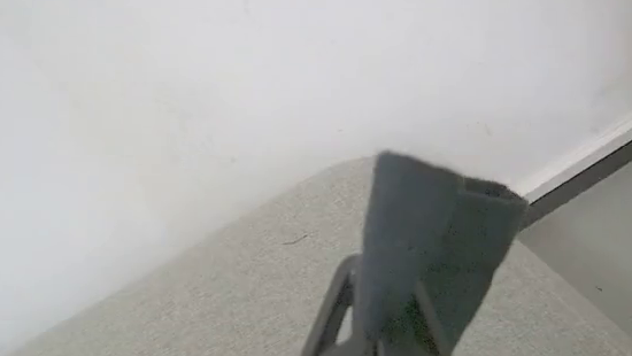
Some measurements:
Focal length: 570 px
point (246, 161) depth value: 62 cm.
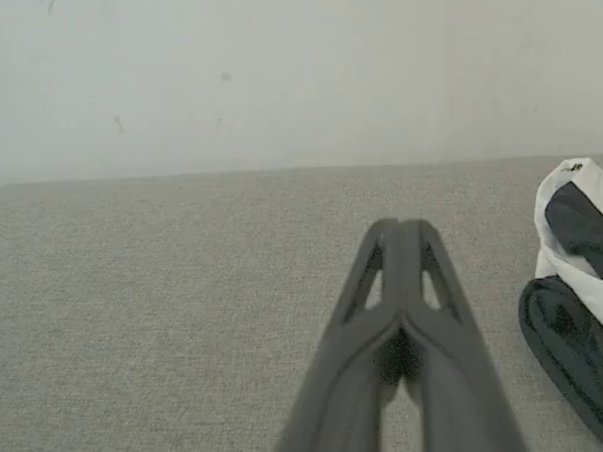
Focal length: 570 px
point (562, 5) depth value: 49 cm.
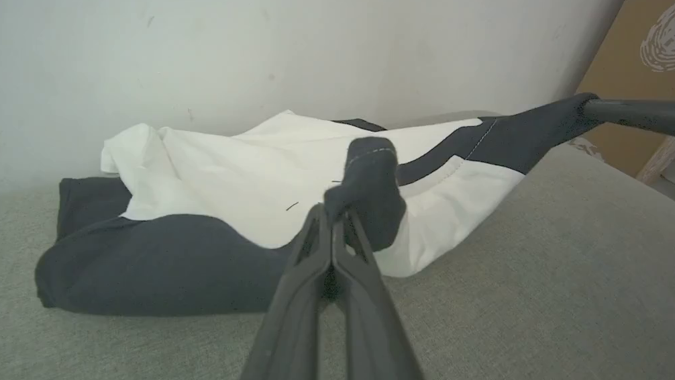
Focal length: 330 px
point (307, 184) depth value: 32 cm.
